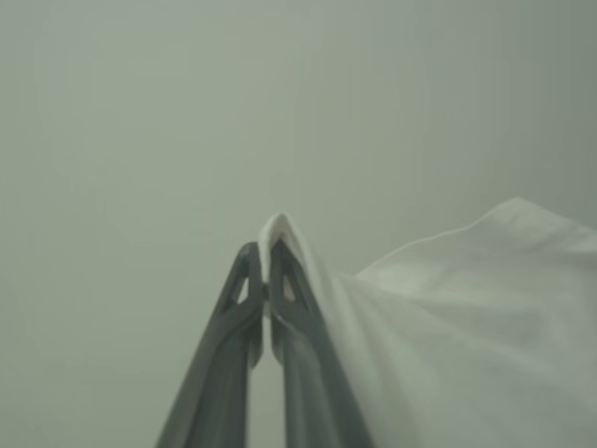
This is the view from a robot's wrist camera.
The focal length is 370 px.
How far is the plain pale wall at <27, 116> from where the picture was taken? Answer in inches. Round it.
Around 16 in.
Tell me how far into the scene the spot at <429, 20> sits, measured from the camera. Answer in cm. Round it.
Around 44 cm.
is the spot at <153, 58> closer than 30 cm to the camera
No.
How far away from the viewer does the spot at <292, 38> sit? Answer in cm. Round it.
Around 44 cm.
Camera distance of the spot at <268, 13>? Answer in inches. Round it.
Around 17 in.
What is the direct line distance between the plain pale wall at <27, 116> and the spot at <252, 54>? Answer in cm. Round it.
Around 27 cm.
